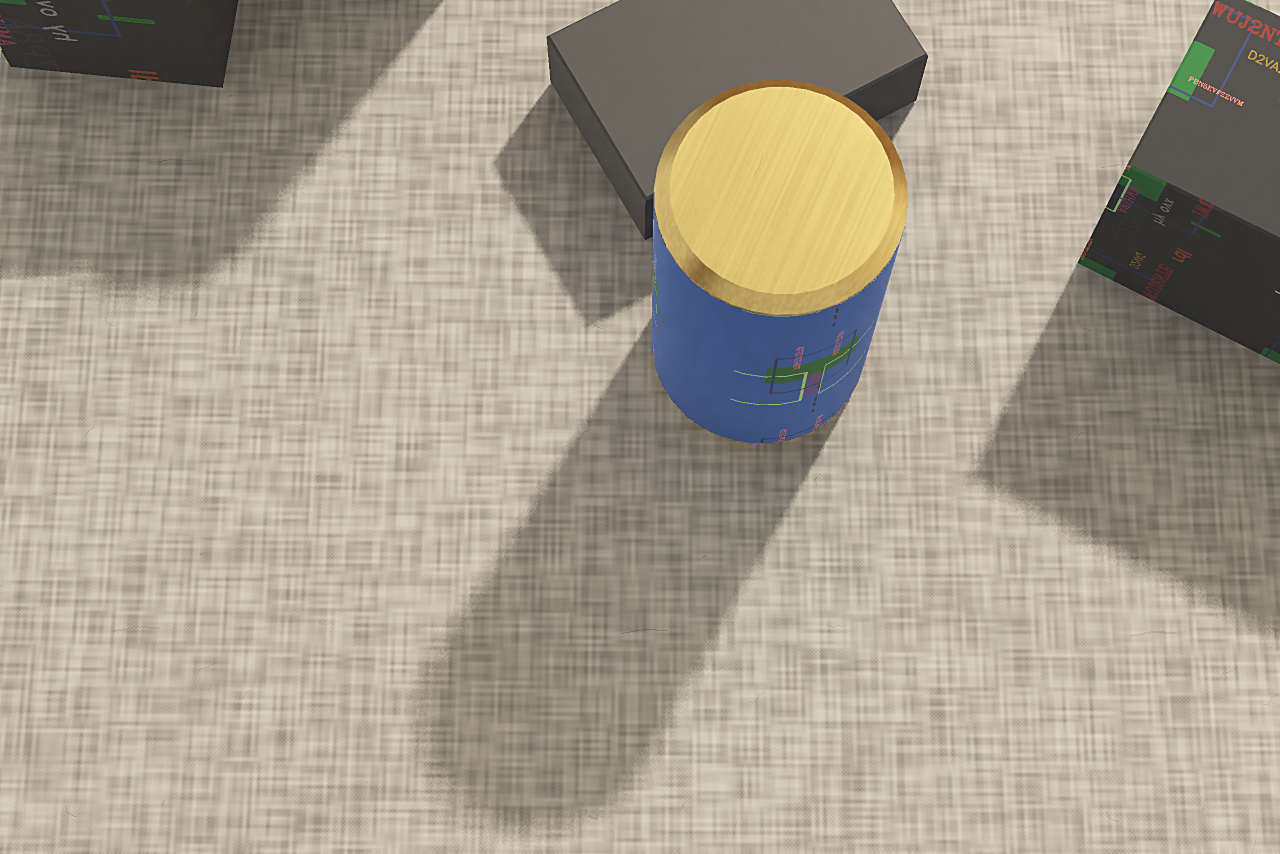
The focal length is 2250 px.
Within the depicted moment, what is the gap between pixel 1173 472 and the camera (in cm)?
68.4

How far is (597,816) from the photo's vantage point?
25.72 inches

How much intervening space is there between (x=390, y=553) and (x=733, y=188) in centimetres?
17.1

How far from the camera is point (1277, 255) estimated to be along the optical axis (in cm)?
63.4

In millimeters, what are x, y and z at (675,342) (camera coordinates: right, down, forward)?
(10, -24, 634)

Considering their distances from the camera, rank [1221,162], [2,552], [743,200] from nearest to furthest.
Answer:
[743,200]
[1221,162]
[2,552]

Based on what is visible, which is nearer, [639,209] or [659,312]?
[659,312]

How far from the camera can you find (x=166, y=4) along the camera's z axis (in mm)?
669

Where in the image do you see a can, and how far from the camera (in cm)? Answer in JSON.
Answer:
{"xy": [771, 257], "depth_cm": 57.4}

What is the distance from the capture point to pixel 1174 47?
0.727m

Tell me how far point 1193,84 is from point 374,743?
30.3 cm

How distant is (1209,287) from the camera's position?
67.2 cm

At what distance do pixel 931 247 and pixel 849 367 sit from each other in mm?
80

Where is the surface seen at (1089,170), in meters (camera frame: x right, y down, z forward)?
(0.143, -0.081, 0.714)

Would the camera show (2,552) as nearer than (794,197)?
No

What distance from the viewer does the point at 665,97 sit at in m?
0.685

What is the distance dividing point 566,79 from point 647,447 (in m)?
0.117

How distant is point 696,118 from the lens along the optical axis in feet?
1.924
